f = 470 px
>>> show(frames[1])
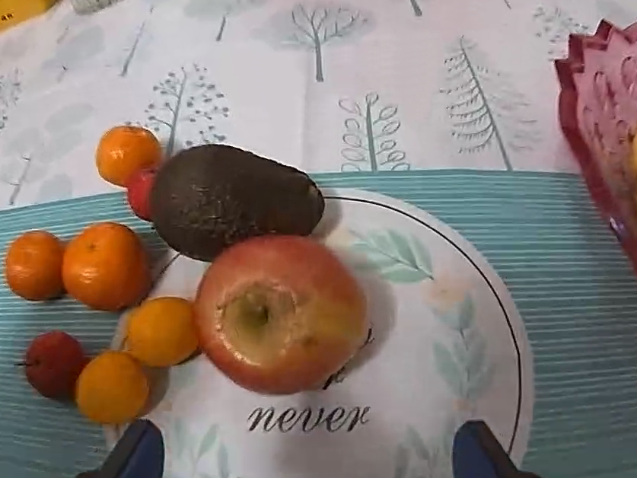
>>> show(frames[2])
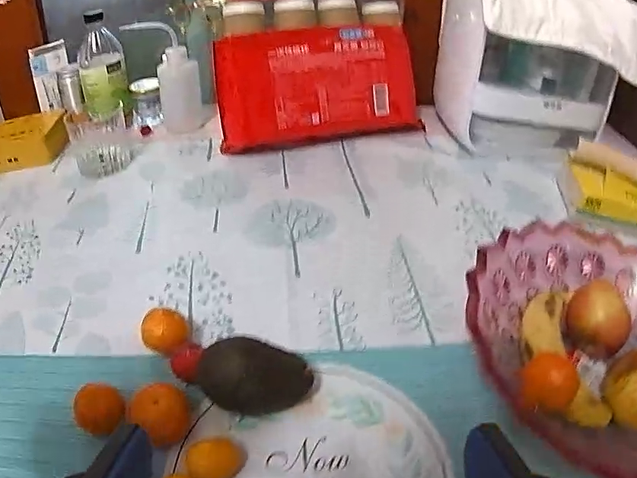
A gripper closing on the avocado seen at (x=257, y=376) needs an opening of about 5.3 centimeters.
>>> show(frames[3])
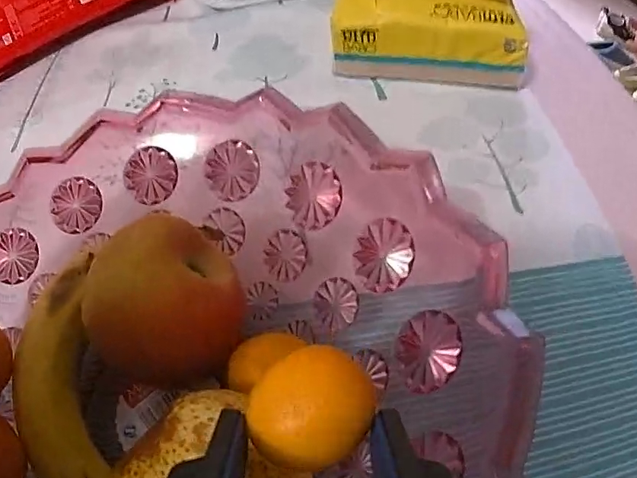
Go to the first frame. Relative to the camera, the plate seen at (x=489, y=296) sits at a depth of 21.5 centimeters.
